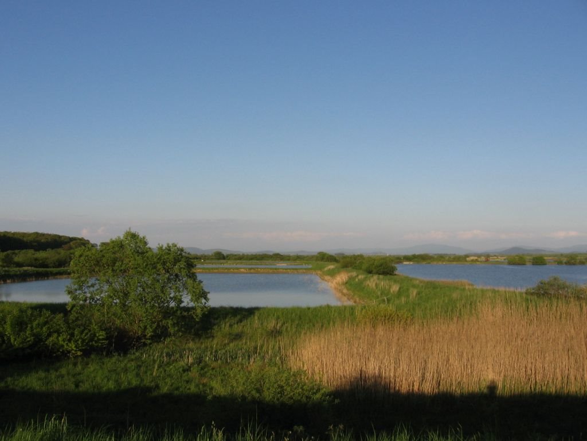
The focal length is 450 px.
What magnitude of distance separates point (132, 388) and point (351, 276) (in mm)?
29126

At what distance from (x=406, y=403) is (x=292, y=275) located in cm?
4075

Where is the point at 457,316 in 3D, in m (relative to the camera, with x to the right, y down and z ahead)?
(4.25, 2.49, 11.77)

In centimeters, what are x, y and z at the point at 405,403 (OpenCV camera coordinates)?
(199, 325, 804)

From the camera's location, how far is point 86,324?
11758 millimetres

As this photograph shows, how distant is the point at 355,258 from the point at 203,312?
44.9m

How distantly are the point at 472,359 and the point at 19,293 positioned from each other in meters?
26.8

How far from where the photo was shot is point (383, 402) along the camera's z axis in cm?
806

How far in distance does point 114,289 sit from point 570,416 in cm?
1086

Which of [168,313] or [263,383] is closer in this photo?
[263,383]

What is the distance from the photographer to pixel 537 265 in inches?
2830

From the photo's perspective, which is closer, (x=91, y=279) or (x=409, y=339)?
(x=409, y=339)

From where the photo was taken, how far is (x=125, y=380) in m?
9.15

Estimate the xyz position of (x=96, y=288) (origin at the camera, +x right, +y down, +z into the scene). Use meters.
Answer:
(-5.54, 1.91, 12.71)

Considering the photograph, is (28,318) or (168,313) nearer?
(28,318)

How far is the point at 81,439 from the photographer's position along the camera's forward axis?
367 cm

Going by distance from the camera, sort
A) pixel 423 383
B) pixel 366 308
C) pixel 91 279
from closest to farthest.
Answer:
pixel 423 383, pixel 91 279, pixel 366 308

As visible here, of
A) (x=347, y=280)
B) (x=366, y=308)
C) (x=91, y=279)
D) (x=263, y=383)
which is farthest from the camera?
(x=347, y=280)

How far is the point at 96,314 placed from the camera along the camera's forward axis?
12.4 metres

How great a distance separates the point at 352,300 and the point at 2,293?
20733 millimetres

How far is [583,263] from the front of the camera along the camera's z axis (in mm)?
74188

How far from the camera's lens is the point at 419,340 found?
360 inches

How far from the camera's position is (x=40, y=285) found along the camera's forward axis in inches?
1300
